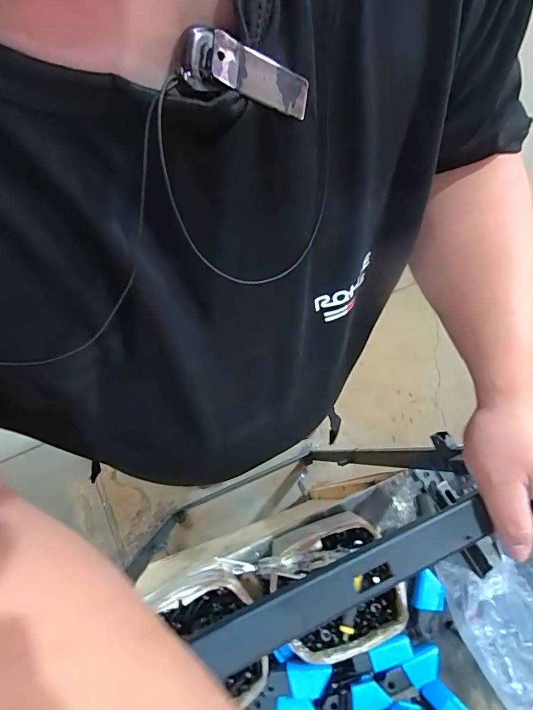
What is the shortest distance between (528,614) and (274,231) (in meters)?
0.660

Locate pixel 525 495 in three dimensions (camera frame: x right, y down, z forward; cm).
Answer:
(18.8, 10.2, 29.2)

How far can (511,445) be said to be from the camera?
300 millimetres

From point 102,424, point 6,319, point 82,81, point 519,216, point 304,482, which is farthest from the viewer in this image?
point 304,482

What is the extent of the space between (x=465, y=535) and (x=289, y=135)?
30.6 cm

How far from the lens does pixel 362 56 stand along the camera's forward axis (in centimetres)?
18.9

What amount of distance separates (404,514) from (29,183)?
24.78 inches

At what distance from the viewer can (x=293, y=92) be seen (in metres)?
0.174

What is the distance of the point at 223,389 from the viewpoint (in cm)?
28.5

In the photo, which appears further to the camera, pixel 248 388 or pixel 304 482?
pixel 304 482

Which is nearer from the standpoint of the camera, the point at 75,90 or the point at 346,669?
the point at 75,90

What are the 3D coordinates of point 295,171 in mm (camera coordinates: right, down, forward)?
(14, -91, 200)

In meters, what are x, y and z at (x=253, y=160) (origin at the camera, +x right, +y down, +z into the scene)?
(-0.006, -0.089, 0.186)

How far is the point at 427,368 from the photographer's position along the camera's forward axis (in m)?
1.508

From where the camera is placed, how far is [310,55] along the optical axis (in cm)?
17.4

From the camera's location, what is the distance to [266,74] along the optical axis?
167 mm

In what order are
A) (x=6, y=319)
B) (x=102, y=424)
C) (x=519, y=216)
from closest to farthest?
(x=6, y=319) < (x=102, y=424) < (x=519, y=216)

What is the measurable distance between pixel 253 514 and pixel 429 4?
133.8 centimetres

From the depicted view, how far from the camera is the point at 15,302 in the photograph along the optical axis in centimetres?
17.7

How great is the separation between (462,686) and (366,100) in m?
0.705

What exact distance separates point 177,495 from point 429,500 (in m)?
0.875

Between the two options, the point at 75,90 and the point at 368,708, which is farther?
the point at 368,708

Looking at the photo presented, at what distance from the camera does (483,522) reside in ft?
1.011
